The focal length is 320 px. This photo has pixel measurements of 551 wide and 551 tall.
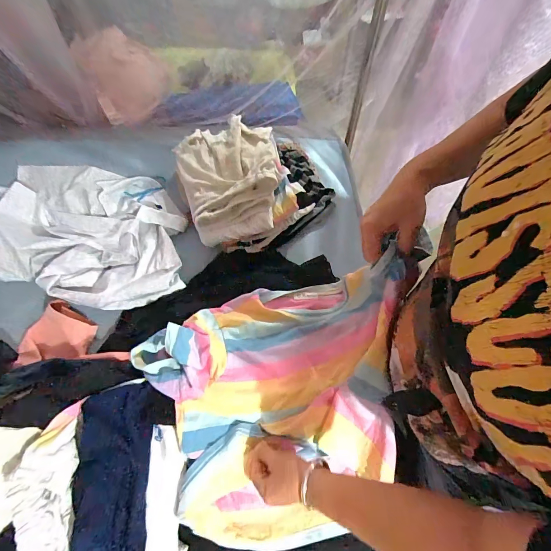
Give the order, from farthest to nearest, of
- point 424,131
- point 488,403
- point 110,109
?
point 110,109, point 424,131, point 488,403

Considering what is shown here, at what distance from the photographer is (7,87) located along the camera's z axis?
90.9 centimetres

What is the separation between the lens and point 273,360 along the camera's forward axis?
1.819 feet

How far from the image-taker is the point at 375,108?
0.927 m

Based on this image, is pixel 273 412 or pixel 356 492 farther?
pixel 273 412

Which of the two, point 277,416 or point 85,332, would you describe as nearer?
point 277,416

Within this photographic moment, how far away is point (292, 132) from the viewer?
3.068ft

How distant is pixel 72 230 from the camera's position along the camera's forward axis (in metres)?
0.720

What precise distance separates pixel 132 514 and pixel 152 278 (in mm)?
394

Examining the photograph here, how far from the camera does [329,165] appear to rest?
843 mm

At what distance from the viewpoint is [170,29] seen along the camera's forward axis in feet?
3.684

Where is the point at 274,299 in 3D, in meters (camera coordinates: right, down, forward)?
(-0.001, 0.049, 0.632)

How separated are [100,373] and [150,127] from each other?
2.328 ft

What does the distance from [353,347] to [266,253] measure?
0.295 m

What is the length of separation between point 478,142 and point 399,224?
0.120m

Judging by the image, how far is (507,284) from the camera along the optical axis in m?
0.170

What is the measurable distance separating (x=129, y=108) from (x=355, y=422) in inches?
40.67

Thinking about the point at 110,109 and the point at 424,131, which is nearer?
the point at 424,131

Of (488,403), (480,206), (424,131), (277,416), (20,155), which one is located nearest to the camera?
(488,403)

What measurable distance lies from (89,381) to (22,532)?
0.647 feet

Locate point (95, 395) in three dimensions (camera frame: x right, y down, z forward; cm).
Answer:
(-28.6, 19.2, 51.2)

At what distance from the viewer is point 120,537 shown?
421mm

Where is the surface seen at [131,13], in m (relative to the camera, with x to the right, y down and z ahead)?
(-0.463, -0.847, 1.072)
